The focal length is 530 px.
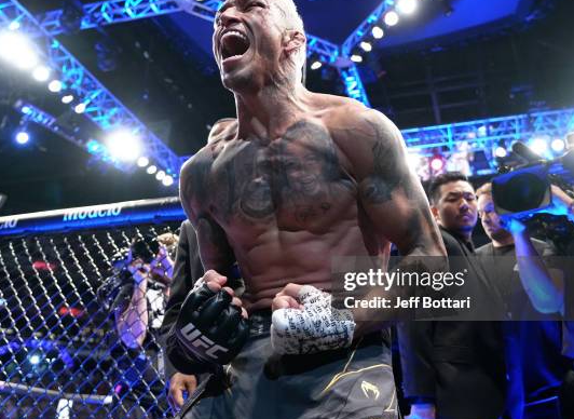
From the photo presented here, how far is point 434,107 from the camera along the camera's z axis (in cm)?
1042

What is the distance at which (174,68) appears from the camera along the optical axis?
9749 mm

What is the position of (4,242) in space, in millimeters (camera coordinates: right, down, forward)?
(-1285, 150, 2387)

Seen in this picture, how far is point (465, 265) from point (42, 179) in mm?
11265

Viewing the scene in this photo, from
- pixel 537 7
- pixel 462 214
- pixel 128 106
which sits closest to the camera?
pixel 462 214

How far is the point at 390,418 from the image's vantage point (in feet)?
3.65

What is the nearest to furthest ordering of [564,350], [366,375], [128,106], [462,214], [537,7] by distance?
[366,375], [564,350], [462,214], [537,7], [128,106]

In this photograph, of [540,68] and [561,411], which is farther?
[540,68]

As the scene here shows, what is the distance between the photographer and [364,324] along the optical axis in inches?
46.4

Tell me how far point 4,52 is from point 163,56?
9.53 feet

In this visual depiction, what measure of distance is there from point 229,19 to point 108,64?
7.51 metres

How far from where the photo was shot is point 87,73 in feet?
27.1

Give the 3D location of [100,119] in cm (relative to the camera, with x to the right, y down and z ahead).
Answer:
(-325, -157, 920)

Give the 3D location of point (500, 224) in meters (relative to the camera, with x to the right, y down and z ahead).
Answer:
(1.16, 0.08, 2.94)

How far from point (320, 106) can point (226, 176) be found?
336 millimetres

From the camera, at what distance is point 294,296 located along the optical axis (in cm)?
114

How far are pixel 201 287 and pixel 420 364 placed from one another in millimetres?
1267

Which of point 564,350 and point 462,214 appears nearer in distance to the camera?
point 564,350

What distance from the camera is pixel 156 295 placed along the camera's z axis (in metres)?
3.09

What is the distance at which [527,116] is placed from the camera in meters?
8.95

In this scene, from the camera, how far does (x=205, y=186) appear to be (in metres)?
1.53

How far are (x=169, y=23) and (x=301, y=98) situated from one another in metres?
7.89

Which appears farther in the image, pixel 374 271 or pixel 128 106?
pixel 128 106
